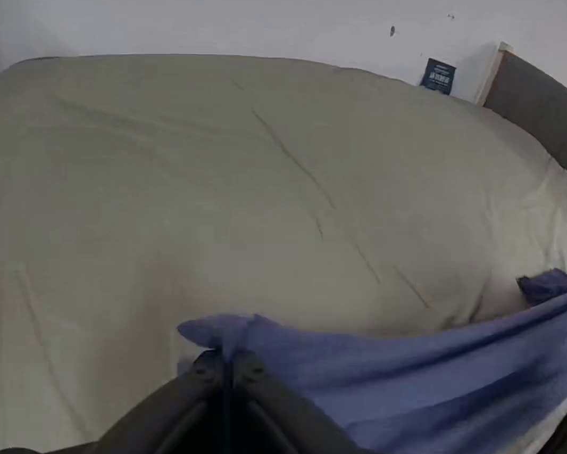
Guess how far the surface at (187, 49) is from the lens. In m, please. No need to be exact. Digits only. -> 0.90
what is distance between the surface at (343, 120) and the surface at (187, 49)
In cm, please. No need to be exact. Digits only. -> 67
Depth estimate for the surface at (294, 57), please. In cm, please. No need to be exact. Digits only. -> 101
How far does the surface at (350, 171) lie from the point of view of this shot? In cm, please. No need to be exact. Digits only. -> 46
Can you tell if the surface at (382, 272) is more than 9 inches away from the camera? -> yes
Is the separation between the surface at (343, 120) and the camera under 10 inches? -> no
